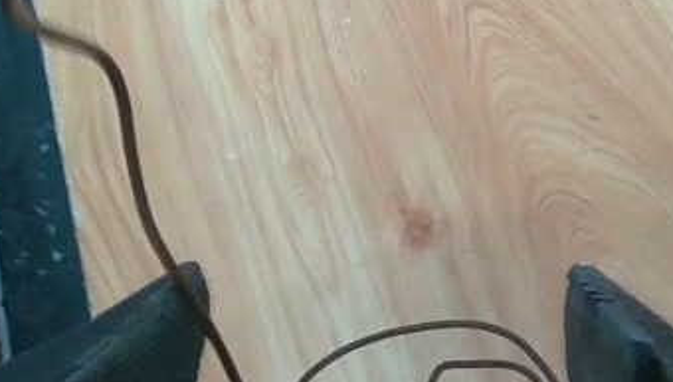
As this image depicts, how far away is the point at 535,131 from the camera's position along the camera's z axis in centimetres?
30.5

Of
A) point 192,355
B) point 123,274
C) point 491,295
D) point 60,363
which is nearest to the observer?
point 60,363

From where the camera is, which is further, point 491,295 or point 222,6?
point 222,6

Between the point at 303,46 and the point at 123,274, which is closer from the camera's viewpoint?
the point at 123,274

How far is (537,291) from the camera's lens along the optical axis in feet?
0.915

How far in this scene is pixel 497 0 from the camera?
333 mm

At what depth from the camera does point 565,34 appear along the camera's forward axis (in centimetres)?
32.2

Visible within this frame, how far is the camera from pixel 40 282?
0.330 meters

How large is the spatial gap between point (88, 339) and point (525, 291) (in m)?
0.195

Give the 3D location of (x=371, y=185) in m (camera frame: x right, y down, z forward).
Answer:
(0.013, -0.002, 0.306)

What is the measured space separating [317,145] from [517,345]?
10.3 centimetres

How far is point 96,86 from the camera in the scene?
34.5 centimetres

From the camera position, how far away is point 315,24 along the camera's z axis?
13.45 inches

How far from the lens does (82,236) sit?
31.5 centimetres

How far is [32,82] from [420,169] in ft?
0.557

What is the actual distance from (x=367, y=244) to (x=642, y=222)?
9.5 cm

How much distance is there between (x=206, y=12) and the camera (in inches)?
13.88

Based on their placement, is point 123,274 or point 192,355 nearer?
point 192,355

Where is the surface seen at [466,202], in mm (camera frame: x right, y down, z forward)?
(46, 4, 297)

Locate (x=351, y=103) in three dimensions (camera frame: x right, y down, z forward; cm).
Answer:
(0.6, -3.3, 32.3)

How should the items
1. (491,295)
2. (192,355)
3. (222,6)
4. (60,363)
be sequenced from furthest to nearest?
1. (222,6)
2. (491,295)
3. (192,355)
4. (60,363)

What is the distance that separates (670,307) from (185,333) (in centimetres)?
18.8

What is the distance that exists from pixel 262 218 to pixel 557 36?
13.2 centimetres
